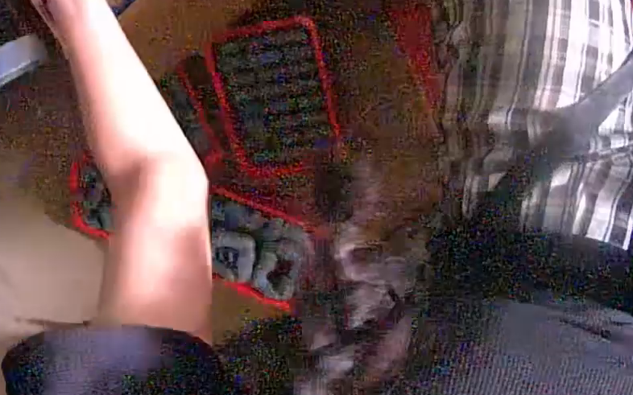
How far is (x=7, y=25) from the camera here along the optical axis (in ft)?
2.123

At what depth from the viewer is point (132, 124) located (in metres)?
0.332

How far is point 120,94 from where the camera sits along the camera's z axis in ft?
1.131

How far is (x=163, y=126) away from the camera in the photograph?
0.351m

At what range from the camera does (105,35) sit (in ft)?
1.227

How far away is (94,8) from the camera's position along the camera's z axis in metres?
0.383

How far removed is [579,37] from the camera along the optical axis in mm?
289
